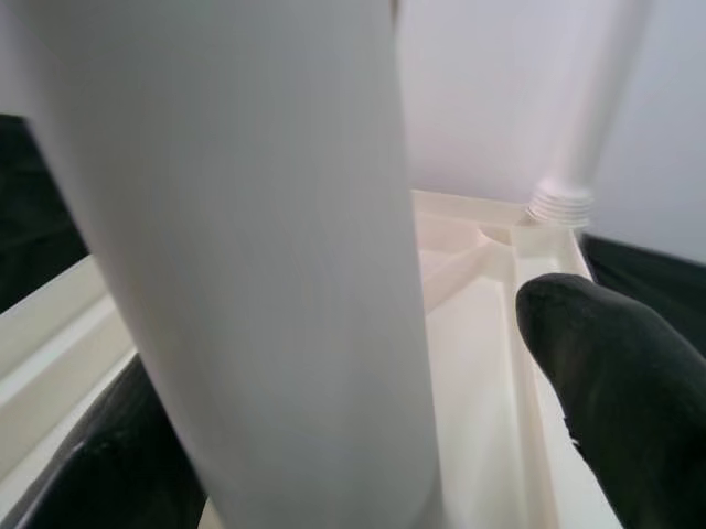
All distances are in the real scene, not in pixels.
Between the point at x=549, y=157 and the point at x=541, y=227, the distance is 7 cm.
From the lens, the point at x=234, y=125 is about 7 cm away.
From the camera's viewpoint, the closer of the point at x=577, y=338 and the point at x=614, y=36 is the point at x=577, y=338.
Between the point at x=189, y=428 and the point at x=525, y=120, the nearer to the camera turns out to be the point at x=189, y=428.
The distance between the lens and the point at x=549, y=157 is 36 cm.
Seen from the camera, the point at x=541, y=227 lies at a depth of 33 cm.
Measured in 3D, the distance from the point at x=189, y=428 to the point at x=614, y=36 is 36 cm.
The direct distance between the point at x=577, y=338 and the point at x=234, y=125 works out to 6 cm.
